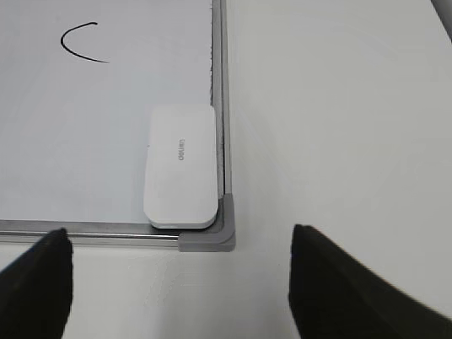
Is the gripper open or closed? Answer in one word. Open
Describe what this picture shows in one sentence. A white rounded block rests near the corner of a grey-framed whiteboard that has a short curved black mark on it, with two dark gripper fingers blurred at the bottom of the view.
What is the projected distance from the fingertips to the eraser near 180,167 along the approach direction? The gripper's remaining advance to be level with the eraser near 180,167 is 0.235 m.
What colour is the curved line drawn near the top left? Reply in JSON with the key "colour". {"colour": "black"}
